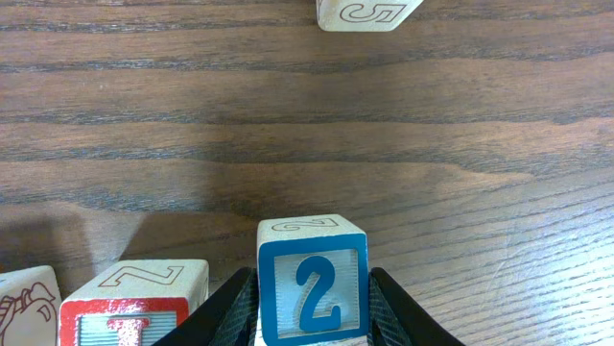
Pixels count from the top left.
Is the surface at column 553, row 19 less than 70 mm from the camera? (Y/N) N
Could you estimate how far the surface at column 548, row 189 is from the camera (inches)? 5.1 in
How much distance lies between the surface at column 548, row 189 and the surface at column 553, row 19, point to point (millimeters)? 69 mm
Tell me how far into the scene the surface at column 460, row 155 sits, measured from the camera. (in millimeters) 121 mm
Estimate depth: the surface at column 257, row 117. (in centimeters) 10.9 cm
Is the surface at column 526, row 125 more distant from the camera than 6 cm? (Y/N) Y
